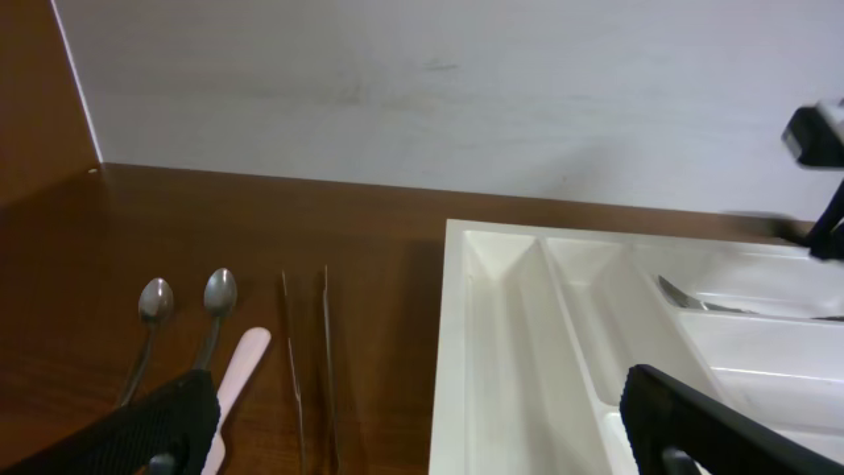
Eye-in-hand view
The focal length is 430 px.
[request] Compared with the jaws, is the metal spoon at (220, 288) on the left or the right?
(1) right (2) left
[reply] (2) left
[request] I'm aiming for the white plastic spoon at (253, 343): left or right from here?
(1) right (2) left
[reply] (2) left
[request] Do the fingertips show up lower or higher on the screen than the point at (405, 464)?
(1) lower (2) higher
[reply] (2) higher
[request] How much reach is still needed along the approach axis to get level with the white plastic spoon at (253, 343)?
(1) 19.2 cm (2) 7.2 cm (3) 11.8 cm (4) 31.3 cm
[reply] (1) 19.2 cm
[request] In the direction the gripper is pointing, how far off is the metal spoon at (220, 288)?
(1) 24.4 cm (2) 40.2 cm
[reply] (1) 24.4 cm
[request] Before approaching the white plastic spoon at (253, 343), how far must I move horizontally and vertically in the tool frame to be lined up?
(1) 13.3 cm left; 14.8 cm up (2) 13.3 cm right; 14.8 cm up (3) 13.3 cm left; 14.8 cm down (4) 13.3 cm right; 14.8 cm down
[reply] (3) 13.3 cm left; 14.8 cm down
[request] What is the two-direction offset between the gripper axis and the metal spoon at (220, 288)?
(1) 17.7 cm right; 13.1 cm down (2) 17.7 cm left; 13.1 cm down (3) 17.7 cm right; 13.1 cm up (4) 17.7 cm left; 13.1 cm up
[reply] (2) 17.7 cm left; 13.1 cm down
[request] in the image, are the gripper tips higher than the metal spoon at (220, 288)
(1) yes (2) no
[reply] (2) no
